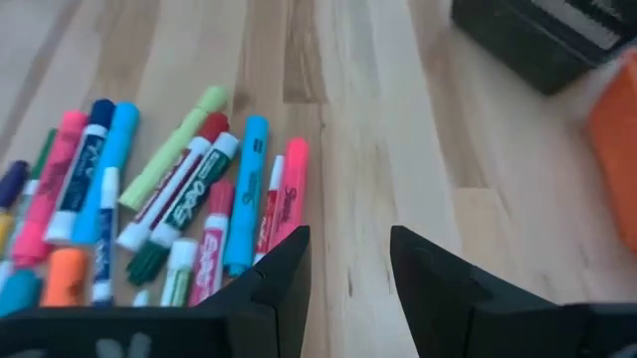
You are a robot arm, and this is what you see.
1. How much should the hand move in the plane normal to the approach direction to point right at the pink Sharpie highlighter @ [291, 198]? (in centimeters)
3.1 left, 3.6 down
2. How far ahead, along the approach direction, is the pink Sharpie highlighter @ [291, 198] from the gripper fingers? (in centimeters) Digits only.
11.2
